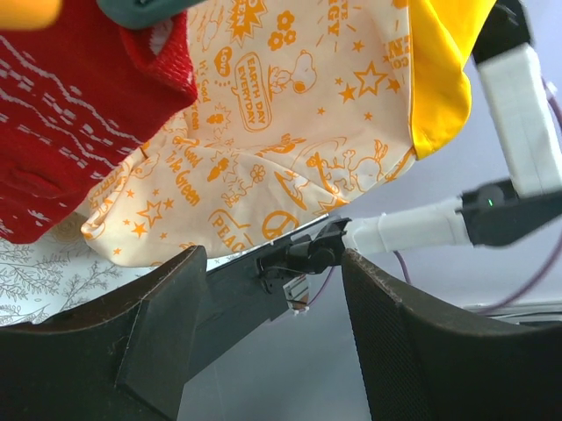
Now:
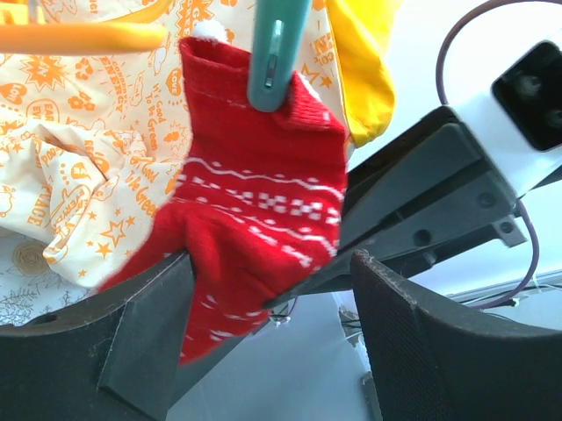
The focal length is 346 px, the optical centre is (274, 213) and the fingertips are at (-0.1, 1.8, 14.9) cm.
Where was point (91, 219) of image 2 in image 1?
[129, 197]
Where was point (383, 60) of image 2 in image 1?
[464, 71]
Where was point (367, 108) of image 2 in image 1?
[436, 120]
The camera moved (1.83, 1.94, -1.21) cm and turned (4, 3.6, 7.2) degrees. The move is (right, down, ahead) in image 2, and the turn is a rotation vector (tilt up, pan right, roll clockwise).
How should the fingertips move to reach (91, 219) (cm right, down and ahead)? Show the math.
Match in image 1: (129, 197)
Lens distortion: small
Without the rotation = (129, 197) rotated by (-4, -3.6, -7.2) degrees = (103, 241)
Shift in y = 241 - 219 = 22 px
Pixels from centre = 241 - 213 = 28 px
Depth = (focal length × move down - pixels from centre × move ahead) / shift = (346 × 1.94 - 28 × (-1.21)) / 22 = (671.24 - (-33.88)) / 22 = 705.12 / 22 = 32.1 cm
Right of the camera = (x - centre x) × depth / focal length = (91 - 274) × 32.1 / 346 = -17.0 cm
Down from the camera = (y - centre y) × depth / focal length = (219 - 213) × 32.1 / 346 = 0.6 cm
From the fingertips = (right, down, depth) - fingertips = (-17.0, 0.6, 32.1) - (-0.1, 1.8, 14.9) = (-16.9, -1.2, 17.2) cm
Between the fingers? no
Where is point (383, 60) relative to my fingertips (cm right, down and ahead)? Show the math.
Match in image 1: (464, 71)
Lens distortion: small
Without the rotation = (464, 71) rotated by (-4, -3.6, -7.2) degrees = (416, 82)
Shift in x = 416 - 383 = 33 px
Pixels from centre = 416 - 274 = 142 px
Depth = (focal length × move right - pixels from centre × move ahead) / shift = (346 × 1.83 - 142 × (-1.21)) / 33 = (633.18 - (-171.82)) / 33 = 805 / 33 = 24.4 cm
Right of the camera ≈ 7.8 cm
Down from the camera ≈ -10.9 cm
From the fingertips = (right, down, depth) - fingertips = (7.8, -10.9, 24.4) - (-0.1, 1.8, 14.9) = (7.9, -12.7, 9.5) cm
Between the fingers? no
